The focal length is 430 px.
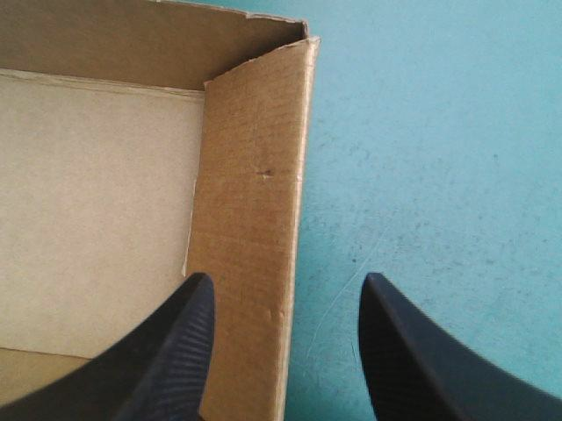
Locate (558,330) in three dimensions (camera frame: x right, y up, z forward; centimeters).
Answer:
(17.5, -8.8, 27.5)

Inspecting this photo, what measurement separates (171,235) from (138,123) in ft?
0.26

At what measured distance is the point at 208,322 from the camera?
0.11m

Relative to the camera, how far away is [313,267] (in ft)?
0.91

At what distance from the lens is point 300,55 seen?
18.0cm

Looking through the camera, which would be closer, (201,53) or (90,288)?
(201,53)

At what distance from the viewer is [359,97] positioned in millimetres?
291

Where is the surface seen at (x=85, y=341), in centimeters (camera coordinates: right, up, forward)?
(-12.0, -9.4, 27.1)

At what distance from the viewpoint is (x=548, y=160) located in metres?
0.29

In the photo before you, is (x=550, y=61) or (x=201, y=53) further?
(x=550, y=61)

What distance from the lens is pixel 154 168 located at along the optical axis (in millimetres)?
284

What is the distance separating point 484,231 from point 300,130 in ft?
0.56

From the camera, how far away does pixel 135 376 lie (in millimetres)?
71

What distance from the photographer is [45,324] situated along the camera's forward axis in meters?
0.27

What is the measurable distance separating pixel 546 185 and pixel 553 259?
48 millimetres

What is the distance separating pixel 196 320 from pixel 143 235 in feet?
0.63

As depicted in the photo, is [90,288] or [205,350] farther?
[90,288]

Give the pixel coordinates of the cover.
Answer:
[249, 210]
